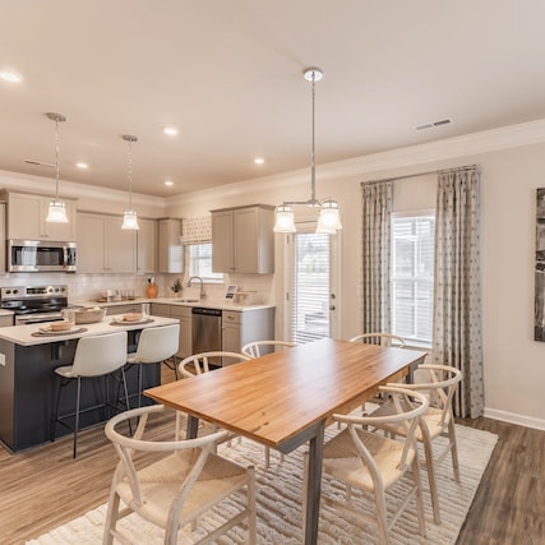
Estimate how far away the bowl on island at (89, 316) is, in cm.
362.9
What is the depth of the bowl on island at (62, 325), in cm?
328.0
